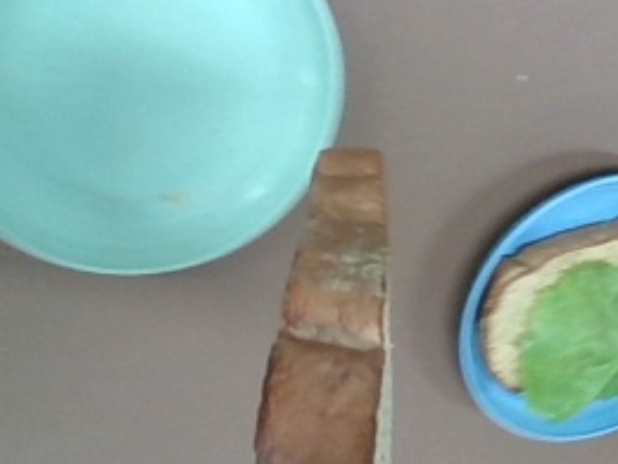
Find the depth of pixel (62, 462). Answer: Looks like 570 millimetres.
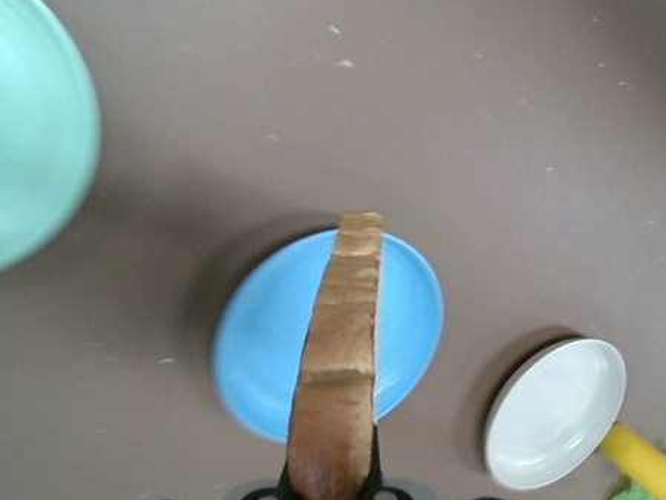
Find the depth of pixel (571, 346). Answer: Looks like 628 millimetres.
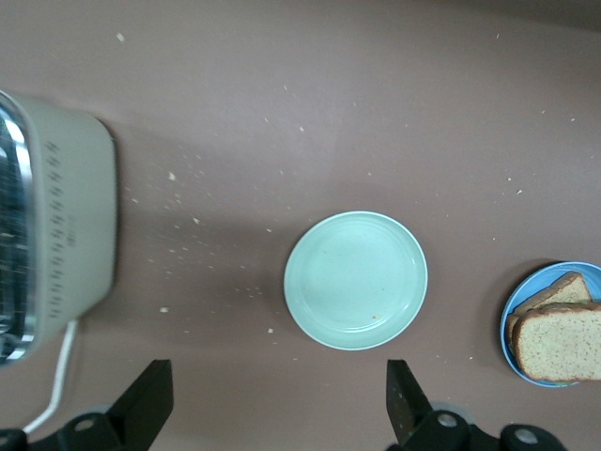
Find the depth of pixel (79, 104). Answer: Looks like 448 millimetres.
